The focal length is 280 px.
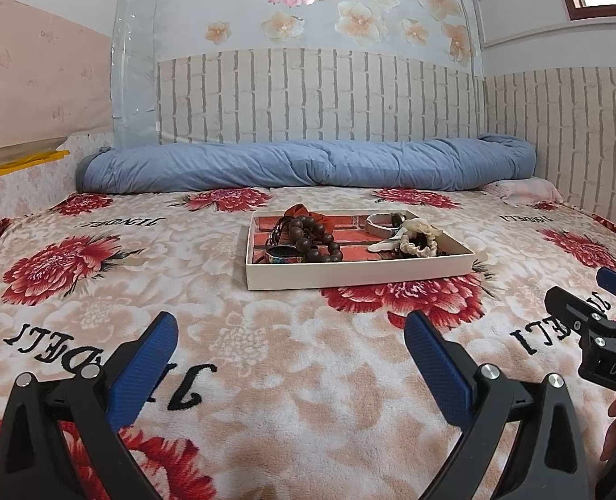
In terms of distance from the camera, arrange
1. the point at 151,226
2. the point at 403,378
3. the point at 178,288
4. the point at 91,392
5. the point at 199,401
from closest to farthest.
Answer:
the point at 91,392 → the point at 199,401 → the point at 403,378 → the point at 178,288 → the point at 151,226

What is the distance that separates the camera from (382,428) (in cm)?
16.4

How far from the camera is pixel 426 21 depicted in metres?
1.031

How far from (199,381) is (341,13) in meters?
1.558

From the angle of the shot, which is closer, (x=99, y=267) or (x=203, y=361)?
(x=203, y=361)

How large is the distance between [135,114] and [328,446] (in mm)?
1530

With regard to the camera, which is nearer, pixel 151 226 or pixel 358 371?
pixel 358 371

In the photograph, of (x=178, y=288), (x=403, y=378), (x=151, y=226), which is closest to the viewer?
(x=403, y=378)

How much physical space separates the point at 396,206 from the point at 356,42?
3.296 ft

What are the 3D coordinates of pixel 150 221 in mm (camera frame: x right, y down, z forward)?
(-371, -65, 575)

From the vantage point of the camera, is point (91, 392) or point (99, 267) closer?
point (91, 392)

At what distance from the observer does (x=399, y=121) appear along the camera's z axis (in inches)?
50.07

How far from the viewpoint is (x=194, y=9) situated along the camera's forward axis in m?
0.907

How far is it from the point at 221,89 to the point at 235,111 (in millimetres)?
137

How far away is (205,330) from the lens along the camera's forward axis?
0.260 m

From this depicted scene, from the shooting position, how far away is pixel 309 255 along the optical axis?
35.4 centimetres

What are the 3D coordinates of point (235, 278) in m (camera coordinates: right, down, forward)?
(-0.093, 0.038, 0.349)

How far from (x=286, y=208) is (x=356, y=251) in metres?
0.290

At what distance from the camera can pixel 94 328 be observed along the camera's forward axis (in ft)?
0.751

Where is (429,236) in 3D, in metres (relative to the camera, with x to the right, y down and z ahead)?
(0.193, -0.020, 0.406)

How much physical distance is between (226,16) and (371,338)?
149.3cm

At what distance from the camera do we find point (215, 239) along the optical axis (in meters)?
0.467

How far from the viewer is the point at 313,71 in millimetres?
1134
